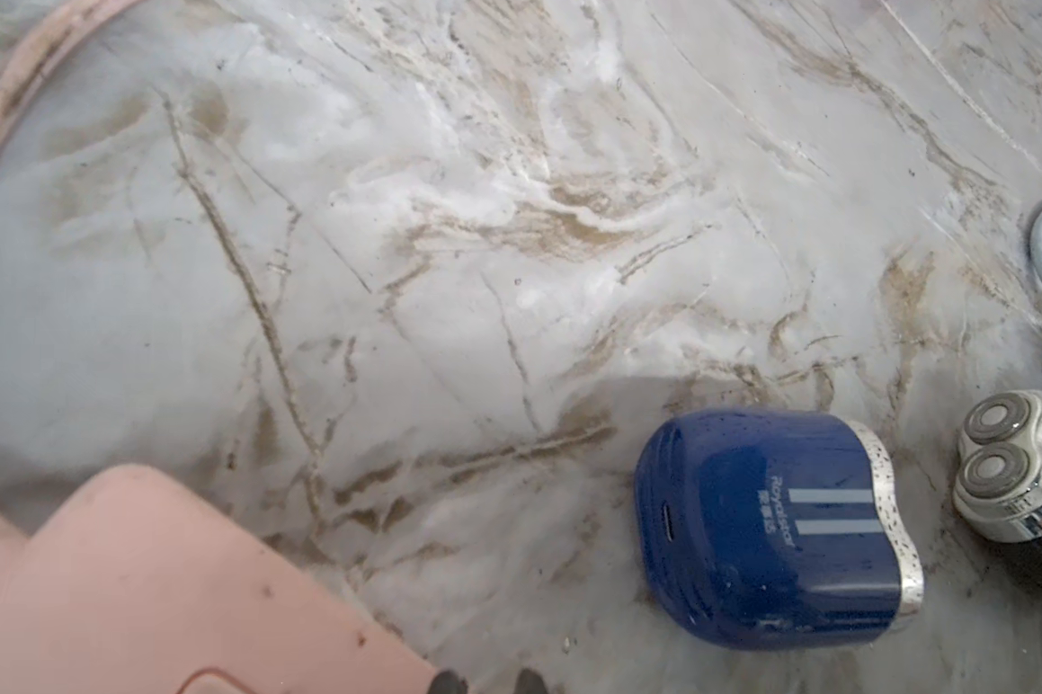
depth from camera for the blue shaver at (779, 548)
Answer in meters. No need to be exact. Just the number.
0.13
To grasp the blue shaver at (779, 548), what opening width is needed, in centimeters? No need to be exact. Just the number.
6
